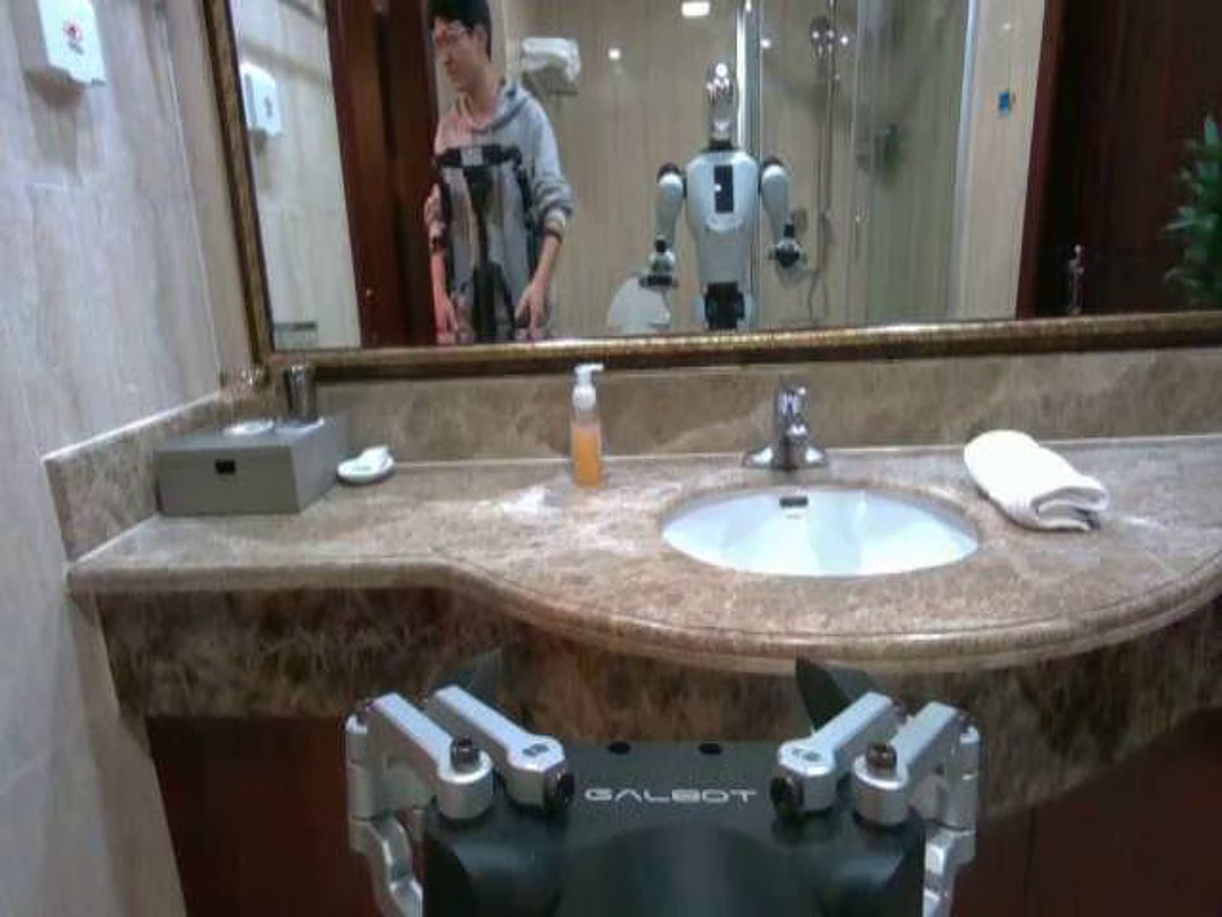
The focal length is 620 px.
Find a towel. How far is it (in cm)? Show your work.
Location: (1033, 486)
Edge pixels: (1012, 518), (1052, 452)
Apparent span = sqrt((1052 - 1012)^2 + (518 - 452)^2) = 77 px
Real span: about 10.1 cm
Distance from the camera = focal length * real span / apparent span = 620 * 10.1 / 77 = 81.3 cm
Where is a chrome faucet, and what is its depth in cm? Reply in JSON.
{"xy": [791, 449], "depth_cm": 106.6}
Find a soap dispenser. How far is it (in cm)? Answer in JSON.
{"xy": [587, 428], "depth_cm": 105.9}
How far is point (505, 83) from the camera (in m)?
1.995
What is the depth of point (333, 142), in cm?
165.9
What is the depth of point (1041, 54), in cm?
200.0
